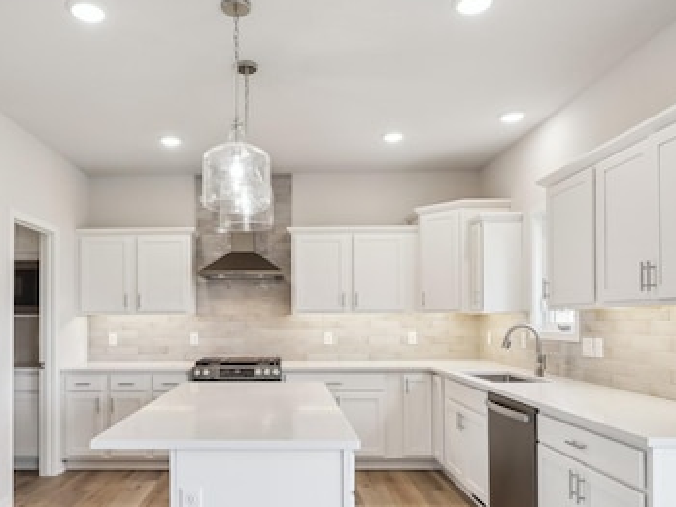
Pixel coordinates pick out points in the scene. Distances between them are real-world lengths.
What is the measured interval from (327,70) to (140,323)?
3047 millimetres

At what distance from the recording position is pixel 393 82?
11.6ft

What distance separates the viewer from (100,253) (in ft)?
15.8

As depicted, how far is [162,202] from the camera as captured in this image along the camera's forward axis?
5.28m

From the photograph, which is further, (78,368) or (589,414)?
(78,368)

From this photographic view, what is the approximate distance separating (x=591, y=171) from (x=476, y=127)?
4.73 feet

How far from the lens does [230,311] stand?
516 cm

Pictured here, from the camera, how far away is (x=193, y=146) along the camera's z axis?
14.7 feet

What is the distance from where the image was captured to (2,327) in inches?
131

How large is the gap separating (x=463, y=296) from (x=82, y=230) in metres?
3.43

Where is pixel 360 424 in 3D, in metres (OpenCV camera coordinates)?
(0.17, 1.46, 4.59)

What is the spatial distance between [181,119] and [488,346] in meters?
3.30

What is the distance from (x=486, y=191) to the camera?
5454 mm

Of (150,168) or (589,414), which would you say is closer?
(589,414)

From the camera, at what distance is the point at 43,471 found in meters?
4.07

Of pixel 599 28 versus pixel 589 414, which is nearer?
pixel 589 414

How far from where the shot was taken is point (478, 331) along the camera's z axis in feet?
17.7

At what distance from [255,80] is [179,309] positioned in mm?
2366

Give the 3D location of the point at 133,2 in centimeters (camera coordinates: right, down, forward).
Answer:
(-93, -111, 246)

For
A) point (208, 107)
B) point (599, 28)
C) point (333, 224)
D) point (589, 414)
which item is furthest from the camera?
point (333, 224)

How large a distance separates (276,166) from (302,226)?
631mm

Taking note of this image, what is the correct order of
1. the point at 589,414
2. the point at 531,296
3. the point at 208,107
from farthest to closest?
the point at 531,296 > the point at 208,107 > the point at 589,414

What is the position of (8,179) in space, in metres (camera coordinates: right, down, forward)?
(-2.32, -0.53, 3.58)
